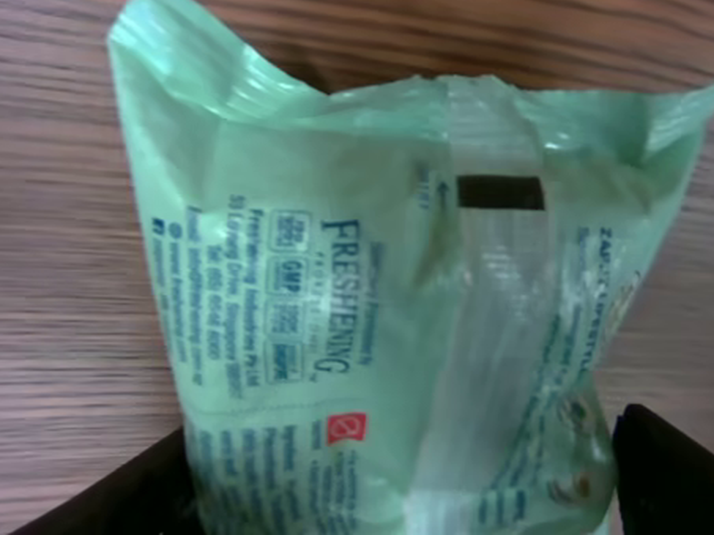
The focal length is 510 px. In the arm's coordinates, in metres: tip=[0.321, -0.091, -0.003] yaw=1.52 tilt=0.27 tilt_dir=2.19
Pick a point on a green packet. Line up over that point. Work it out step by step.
Green packet: pixel (391, 313)
Where the gripper would land: (425, 433)
Gap right in the image ≈ -0.009 m
Gap up in the image ≈ 0.034 m
Image right, in the arm's axes = (cos(yaw), sin(yaw)) = (cos(1.52), sin(1.52)) = (0.051, 0.999)
Image up, in the arm's axes = (-sin(yaw), cos(yaw)) = (-0.999, 0.051)
Move = gap right × image right + gap up × image up = -0.009 × (0.051, 0.999) + 0.034 × (-0.999, 0.051) = (-0.034, -0.007) m
Target = tip + move = (0.321, -0.091) + (-0.034, -0.007) = (0.287, -0.098) m
Distance to move = √((-0.034)² + (-0.007)²) = 0.035 m
Lined up to begin with (within 0.02 m)? 0.035 ≥ 0.02, so no
